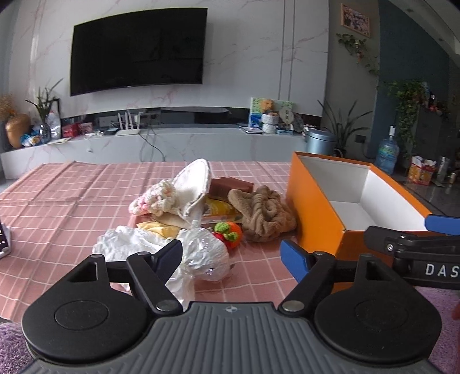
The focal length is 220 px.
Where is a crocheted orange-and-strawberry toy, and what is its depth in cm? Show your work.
Pixel: (229, 233)
Edges: (218, 222), (239, 243)
Span in the image = √((239 − 218)² + (243 − 222)²) = 30 px
Actual span ≈ 4.5 cm
Distance from the camera = focal length × actual span / span in the image = 220 × 4.5 / 30 = 33.0 cm
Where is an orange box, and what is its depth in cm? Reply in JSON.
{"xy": [336, 198], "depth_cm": 49.8}
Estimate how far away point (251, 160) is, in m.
1.760
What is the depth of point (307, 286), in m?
0.071
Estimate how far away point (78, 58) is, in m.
1.234
